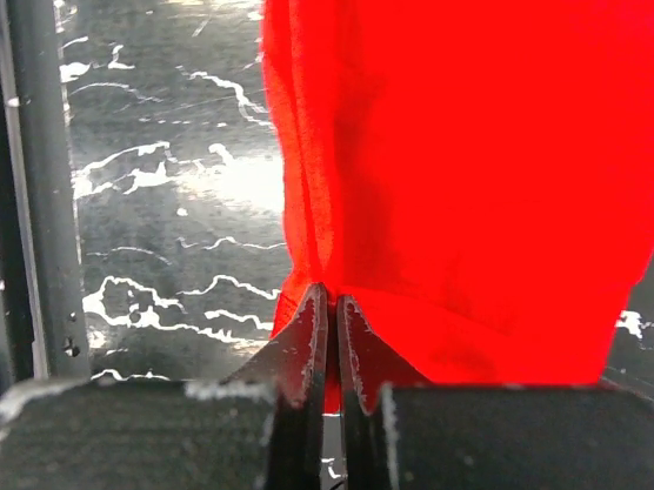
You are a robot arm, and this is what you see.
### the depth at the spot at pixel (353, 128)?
approximately 0.169 meters

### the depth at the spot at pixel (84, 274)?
approximately 0.218 meters

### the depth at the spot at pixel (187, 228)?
approximately 0.204 meters

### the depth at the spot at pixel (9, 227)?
approximately 0.228 meters

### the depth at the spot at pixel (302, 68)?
approximately 0.153 meters

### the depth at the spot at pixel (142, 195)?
approximately 0.205 meters

